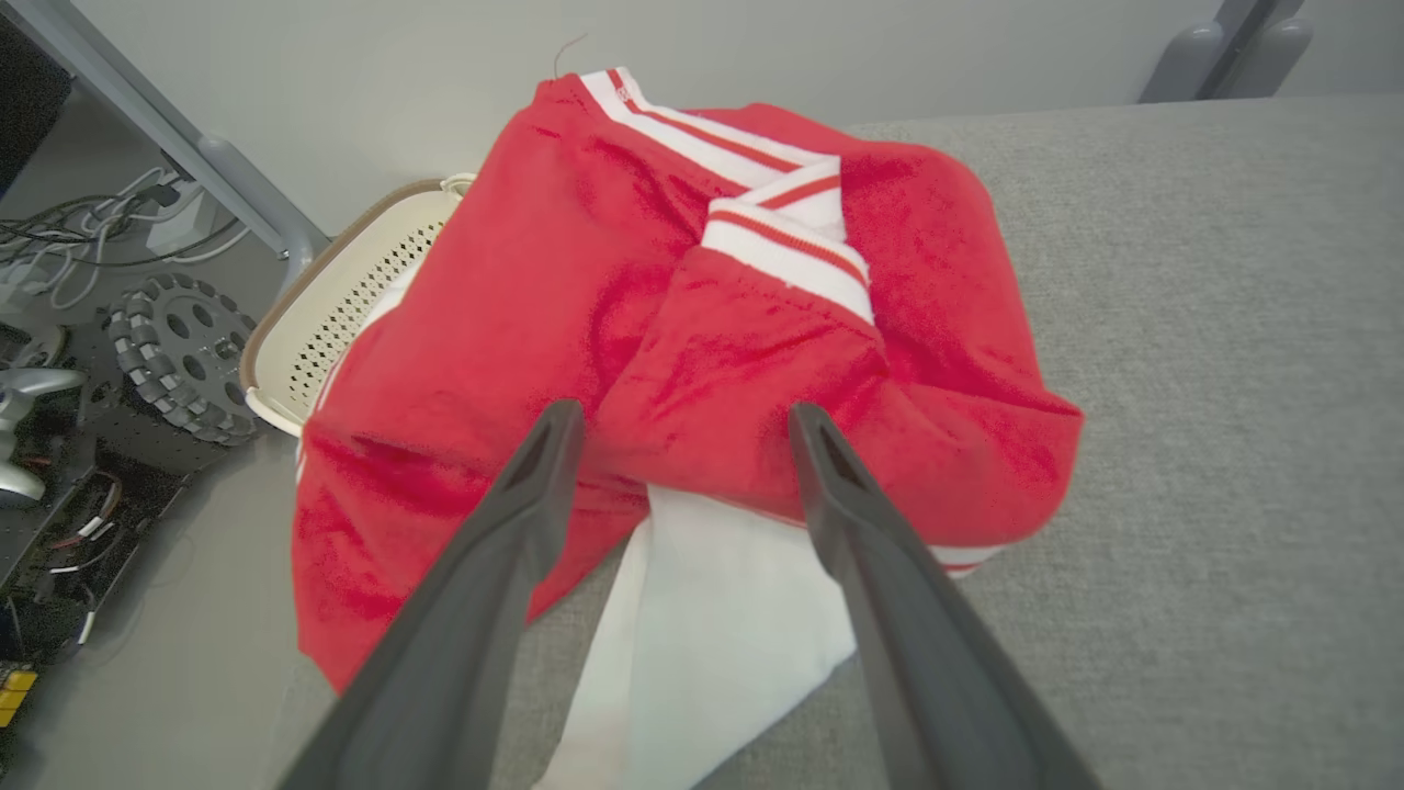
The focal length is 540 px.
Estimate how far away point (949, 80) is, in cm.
46.0
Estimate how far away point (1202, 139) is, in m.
0.20
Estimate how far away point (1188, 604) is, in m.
0.12
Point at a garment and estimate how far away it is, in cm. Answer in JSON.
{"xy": [699, 267], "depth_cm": 12.5}
